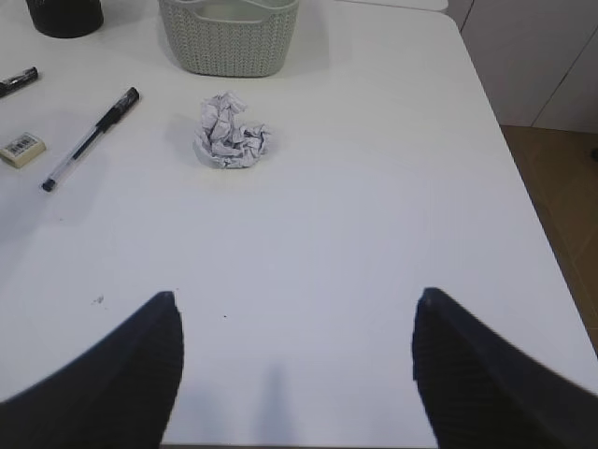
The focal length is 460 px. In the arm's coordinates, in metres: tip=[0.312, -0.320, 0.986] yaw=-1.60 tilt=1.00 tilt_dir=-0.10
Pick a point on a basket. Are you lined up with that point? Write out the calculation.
Basket: at (220, 37)
Where the gripper would land, going straight down: (251, 424)
Offset right in the picture ≈ -0.048 m
Offset up in the picture ≈ 0.364 m
Picture right, in the arm's axes = (cos(yaw), sin(yaw)) = (cos(-1.60), sin(-1.60)) = (-0.029, -1.000)
Picture up, in the arm's axes = (-sin(yaw), cos(yaw)) = (1.000, -0.029)
Move = offset right · picture right + offset up · picture up = -0.048 · (-0.029, -1.000) + 0.364 · (1.000, -0.029) = (0.365, 0.037) m
Goal = tip + move = (0.312, -0.320) + (0.365, 0.037) = (0.677, -0.283) m
Distance to move = √(0.365² + 0.037²) = 0.367 m
Lined up (within 0.02 m)? 0.367 ≥ 0.02, so no
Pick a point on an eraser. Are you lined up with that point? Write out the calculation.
Eraser: at (28, 147)
Where the gripper would land, going straight down: (251, 424)
Offset right in the picture ≈ -0.210 m
Offset up in the picture ≈ 0.231 m
Picture right, in the arm's axes = (cos(yaw), sin(yaw)) = (cos(-1.60), sin(-1.60)) = (-0.029, -1.000)
Picture up, in the arm's axes = (-sin(yaw), cos(yaw)) = (1.000, -0.029)
Move = offset right · picture right + offset up · picture up = -0.210 · (-0.029, -1.000) + 0.231 · (1.000, -0.029) = (0.237, 0.203) m
Goal = tip + move = (0.312, -0.320) + (0.237, 0.203) = (0.549, -0.117) m
Distance to move = √(0.237² + 0.203²) = 0.312 m
Lined up (within 0.02 m)? 0.312 ≥ 0.02, so no
